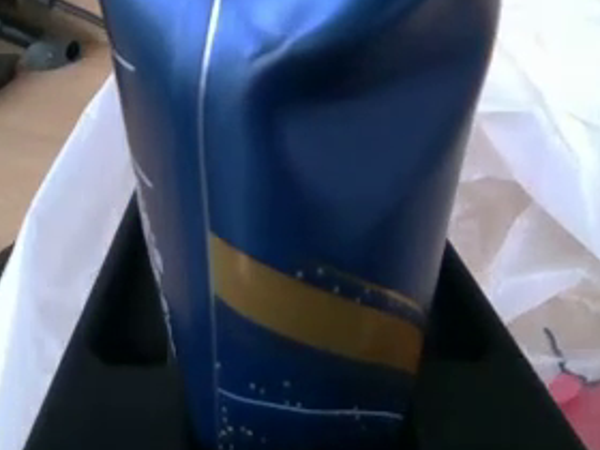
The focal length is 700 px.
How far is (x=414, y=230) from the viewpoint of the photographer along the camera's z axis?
0.06m

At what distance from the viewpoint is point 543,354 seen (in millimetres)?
267

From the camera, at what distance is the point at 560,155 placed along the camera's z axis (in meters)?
0.24

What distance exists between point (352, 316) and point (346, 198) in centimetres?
1.2

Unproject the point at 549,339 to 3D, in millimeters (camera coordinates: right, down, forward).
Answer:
(89, 41, 271)

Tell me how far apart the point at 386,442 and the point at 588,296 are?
0.22 metres

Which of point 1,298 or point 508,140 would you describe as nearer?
point 1,298

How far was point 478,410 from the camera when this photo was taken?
78 millimetres

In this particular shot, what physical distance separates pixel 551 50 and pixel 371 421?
18.3 centimetres

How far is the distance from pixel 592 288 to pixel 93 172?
189 mm

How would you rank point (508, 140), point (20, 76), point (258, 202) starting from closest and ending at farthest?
point (258, 202) → point (508, 140) → point (20, 76)

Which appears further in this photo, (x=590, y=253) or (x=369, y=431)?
(x=590, y=253)

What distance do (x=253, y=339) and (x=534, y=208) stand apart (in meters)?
0.24

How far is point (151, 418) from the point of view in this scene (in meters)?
0.07

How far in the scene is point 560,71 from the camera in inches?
8.91

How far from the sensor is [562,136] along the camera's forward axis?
23.9 centimetres

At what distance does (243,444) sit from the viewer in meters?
0.07

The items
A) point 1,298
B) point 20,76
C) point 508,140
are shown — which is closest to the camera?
point 1,298

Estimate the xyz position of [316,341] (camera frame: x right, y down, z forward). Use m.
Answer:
(0.001, 0.010, 0.063)

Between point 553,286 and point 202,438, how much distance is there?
234mm

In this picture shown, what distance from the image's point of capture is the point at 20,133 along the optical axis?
0.43m

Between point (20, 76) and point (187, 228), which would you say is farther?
point (20, 76)

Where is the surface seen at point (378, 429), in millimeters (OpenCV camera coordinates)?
(7, 20, 72)
